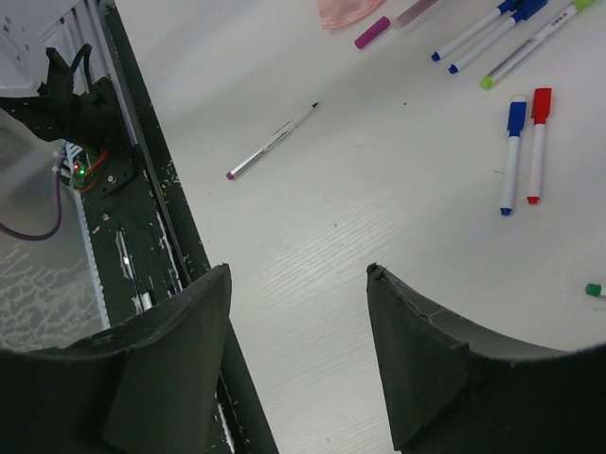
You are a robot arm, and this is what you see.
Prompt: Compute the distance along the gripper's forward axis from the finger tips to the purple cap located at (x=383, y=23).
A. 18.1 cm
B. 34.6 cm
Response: B. 34.6 cm

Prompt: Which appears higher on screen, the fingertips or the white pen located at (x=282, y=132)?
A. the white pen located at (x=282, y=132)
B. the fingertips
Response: A. the white pen located at (x=282, y=132)

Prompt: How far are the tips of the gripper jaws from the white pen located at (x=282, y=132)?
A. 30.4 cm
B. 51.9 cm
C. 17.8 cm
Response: A. 30.4 cm

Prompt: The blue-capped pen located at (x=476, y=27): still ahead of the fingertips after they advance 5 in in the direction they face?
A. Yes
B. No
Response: A. Yes

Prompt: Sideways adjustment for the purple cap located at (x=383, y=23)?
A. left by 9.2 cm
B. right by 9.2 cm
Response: B. right by 9.2 cm

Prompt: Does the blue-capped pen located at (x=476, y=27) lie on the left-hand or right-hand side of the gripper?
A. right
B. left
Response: A. right

